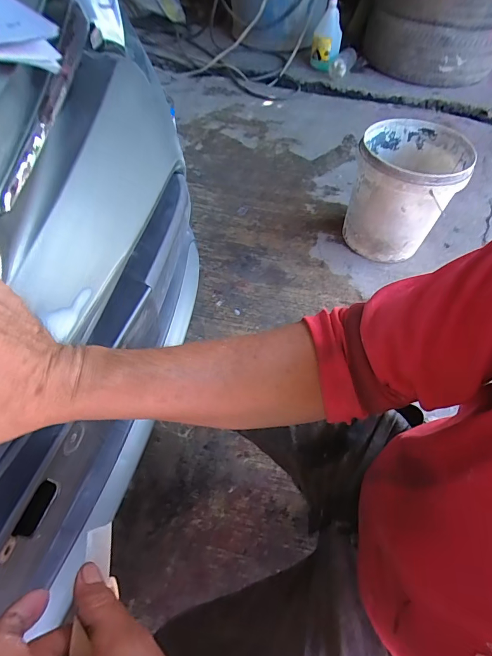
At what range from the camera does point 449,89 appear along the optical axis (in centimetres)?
182.0

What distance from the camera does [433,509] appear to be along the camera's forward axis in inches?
11.73

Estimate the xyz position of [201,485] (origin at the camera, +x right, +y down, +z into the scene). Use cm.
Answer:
(-9.5, 34.0, 78.6)

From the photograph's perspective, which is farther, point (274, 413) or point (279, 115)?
point (279, 115)

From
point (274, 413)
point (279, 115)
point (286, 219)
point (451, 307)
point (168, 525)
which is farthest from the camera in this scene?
point (279, 115)

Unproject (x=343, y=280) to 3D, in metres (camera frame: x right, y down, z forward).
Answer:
(0.297, -0.145, 1.105)

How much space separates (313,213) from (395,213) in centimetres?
36.3

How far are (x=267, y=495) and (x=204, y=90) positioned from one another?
1802 mm

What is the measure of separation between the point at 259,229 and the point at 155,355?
3.373 ft

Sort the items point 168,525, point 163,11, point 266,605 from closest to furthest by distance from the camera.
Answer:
point 266,605
point 168,525
point 163,11

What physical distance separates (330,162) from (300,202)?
295 millimetres

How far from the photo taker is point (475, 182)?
54.11 inches

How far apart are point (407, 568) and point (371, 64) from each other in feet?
7.485

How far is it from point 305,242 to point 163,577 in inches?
38.24

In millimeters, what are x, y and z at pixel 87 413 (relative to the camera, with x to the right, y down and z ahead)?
(-106, 57, 243)

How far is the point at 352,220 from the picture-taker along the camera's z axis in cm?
113.1

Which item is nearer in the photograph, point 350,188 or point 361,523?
point 361,523

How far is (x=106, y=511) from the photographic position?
0.747 metres

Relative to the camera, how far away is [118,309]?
0.437m

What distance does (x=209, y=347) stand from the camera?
0.292 meters

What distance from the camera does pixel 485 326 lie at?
24.0 cm

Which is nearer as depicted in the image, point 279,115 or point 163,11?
point 279,115

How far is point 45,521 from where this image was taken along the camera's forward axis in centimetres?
37.8
